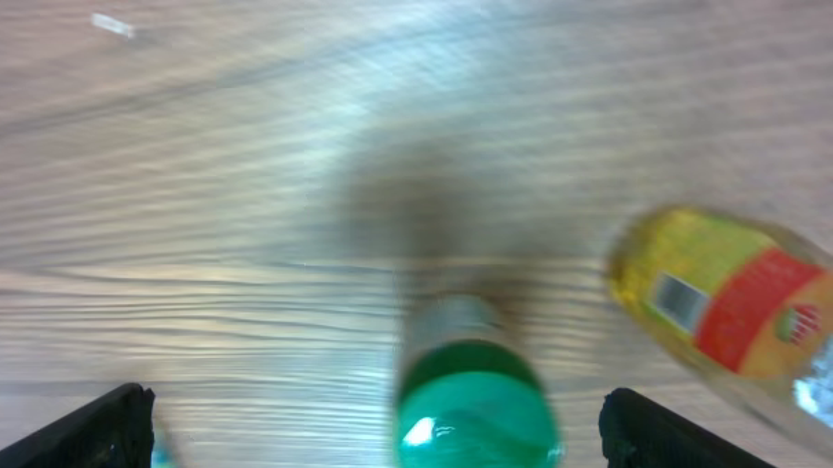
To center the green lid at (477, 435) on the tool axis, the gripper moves 3 cm right and 6 cm down.
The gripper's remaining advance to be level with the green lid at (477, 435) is 4 cm.
